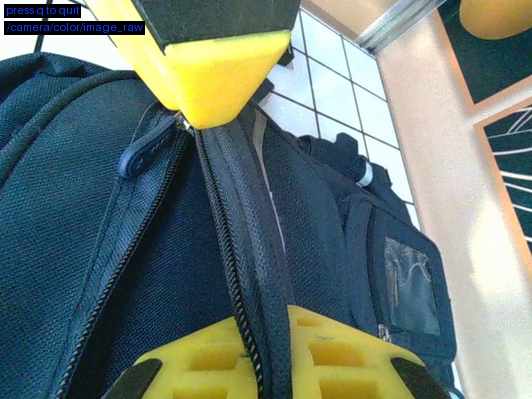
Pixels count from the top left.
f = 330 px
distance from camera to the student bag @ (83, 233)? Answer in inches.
The depth of the student bag @ (83, 233) is 4.5 in.
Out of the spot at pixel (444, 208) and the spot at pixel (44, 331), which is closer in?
Between the spot at pixel (444, 208) and the spot at pixel (44, 331), the one closer to the camera is the spot at pixel (44, 331).
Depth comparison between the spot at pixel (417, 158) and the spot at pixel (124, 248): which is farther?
Of the two, the spot at pixel (417, 158) and the spot at pixel (124, 248), the farther is the spot at pixel (417, 158).
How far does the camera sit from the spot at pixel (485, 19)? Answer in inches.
The depth of the spot at pixel (485, 19) is 20.5 in.
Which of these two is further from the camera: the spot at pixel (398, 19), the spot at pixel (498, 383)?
Depth comparison of the spot at pixel (398, 19) and the spot at pixel (498, 383): the farther is the spot at pixel (398, 19).
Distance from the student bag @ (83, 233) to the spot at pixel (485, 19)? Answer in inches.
The distance separating the spot at pixel (485, 19) and the student bag @ (83, 233) is roughly 25.9 in.
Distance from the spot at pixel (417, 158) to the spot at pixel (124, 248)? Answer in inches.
The distance from the spot at pixel (124, 248) to the spot at pixel (417, 158) is 22.0 in.
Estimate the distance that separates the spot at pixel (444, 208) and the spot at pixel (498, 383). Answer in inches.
The real-world distance between the spot at pixel (444, 208) and the spot at pixel (498, 383) is approximately 9.7 in.
